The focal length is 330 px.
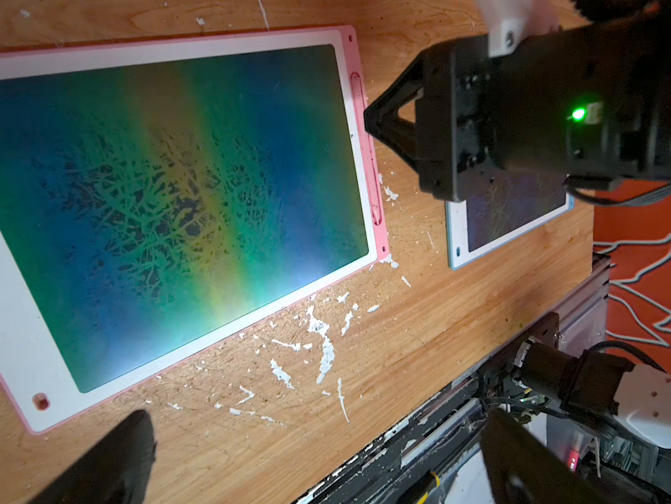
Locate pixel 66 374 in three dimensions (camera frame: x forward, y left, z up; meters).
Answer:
(0.191, 0.162, -0.069)

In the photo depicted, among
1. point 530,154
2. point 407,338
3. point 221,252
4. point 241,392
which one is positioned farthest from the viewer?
point 407,338

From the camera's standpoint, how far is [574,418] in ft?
1.413

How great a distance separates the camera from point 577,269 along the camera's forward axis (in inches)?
22.92

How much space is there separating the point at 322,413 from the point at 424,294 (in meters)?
0.158

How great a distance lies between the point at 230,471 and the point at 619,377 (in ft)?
1.441

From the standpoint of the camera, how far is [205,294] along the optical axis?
9.08 inches

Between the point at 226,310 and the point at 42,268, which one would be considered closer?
the point at 42,268

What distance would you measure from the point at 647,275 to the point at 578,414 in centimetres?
35.5

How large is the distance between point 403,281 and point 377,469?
7.88 inches

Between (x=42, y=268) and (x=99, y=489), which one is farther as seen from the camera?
(x=42, y=268)

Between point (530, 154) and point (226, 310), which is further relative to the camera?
point (226, 310)

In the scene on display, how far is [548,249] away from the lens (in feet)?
1.687

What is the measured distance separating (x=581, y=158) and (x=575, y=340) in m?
0.600

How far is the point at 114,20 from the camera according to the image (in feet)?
0.584

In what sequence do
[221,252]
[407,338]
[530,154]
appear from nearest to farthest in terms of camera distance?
[530,154] → [221,252] → [407,338]

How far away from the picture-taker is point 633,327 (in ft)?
2.176

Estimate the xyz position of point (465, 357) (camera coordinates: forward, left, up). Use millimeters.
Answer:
(434, -164, -125)

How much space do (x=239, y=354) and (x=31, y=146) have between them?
180 millimetres

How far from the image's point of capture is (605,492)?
0.682m

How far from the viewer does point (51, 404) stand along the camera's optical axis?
0.618 ft

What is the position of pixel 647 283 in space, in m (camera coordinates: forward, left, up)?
(0.627, -0.556, -0.052)

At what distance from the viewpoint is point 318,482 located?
324 millimetres
